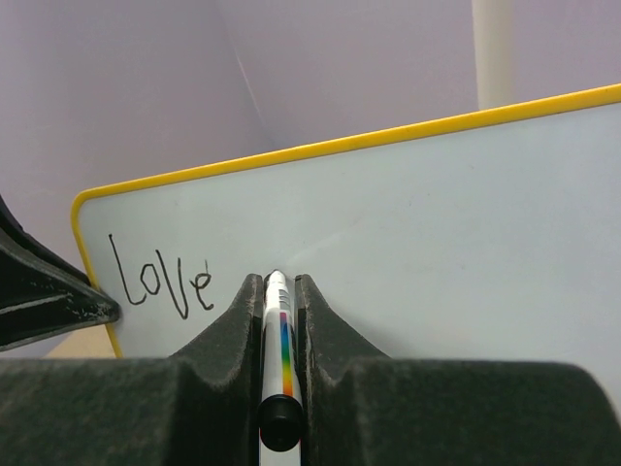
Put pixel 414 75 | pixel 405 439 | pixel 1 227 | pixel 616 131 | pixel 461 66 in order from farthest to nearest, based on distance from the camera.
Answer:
pixel 414 75, pixel 461 66, pixel 1 227, pixel 616 131, pixel 405 439

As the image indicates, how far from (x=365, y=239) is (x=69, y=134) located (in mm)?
582

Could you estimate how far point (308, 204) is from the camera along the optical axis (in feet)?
0.657

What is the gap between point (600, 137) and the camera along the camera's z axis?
0.493 feet

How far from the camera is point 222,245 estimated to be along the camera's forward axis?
0.743ft

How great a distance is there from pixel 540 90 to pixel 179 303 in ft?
1.691

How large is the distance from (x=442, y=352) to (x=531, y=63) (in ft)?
1.550

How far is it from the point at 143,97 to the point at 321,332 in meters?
0.696

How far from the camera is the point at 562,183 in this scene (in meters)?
0.158

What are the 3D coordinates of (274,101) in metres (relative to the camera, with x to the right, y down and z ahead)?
(-0.073, -0.260, 0.833)

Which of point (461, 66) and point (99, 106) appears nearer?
point (461, 66)

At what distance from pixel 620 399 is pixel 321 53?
65.1 cm

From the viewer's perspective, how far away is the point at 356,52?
65.9 cm

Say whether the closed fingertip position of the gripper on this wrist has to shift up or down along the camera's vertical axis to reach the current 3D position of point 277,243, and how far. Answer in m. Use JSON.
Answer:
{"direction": "up", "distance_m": 0.023}

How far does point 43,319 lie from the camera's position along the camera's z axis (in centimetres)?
24.5

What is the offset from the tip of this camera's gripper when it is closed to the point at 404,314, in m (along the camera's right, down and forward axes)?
(0.053, 0.009, 0.047)

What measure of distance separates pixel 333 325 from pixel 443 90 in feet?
1.934

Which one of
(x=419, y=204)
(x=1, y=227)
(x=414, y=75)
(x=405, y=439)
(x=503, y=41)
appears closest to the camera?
(x=405, y=439)

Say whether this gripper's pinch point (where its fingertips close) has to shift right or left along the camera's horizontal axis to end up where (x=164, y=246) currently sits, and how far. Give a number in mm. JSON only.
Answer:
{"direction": "left", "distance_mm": 76}

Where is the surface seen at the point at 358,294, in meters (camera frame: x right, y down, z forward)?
(0.022, 0.029, 0.201)

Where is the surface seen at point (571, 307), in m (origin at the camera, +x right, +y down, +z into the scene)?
(0.100, 0.029, 0.166)

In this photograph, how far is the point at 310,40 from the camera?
0.696 meters

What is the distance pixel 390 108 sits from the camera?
2.240 ft

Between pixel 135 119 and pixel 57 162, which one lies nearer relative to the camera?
pixel 57 162

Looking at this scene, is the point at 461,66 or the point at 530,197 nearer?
the point at 530,197

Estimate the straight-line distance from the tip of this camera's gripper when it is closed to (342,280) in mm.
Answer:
61

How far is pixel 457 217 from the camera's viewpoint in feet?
0.574
